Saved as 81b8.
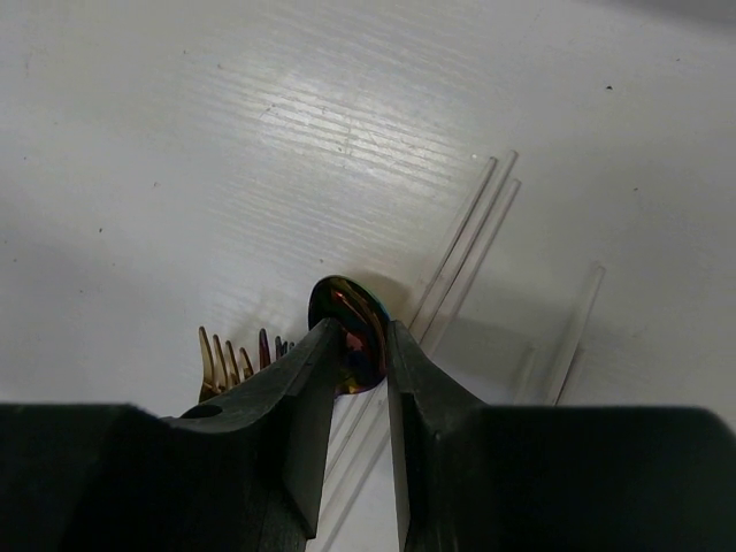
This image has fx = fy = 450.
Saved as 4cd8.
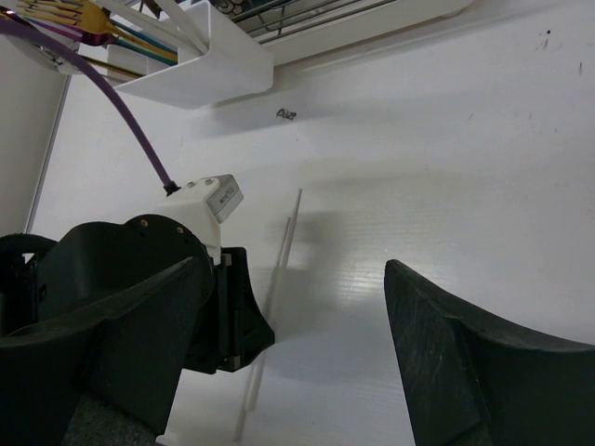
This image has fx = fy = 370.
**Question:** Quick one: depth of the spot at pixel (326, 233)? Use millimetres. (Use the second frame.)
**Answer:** 369 mm.

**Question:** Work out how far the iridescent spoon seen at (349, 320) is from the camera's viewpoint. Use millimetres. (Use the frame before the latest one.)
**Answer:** 167 mm.

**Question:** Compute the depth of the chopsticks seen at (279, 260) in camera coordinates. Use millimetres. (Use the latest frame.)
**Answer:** 389 mm.

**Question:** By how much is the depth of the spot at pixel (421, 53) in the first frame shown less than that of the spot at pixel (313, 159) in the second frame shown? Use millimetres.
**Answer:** 243 mm.

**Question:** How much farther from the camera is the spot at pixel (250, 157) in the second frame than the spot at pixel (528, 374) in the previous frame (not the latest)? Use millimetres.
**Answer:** 276 mm.

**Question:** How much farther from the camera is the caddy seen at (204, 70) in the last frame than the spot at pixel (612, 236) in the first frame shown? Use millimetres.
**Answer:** 193 mm.

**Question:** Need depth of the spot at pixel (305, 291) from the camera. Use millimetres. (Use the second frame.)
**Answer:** 366 mm.

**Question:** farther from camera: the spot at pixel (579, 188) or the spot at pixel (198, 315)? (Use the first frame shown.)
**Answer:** The spot at pixel (198, 315).

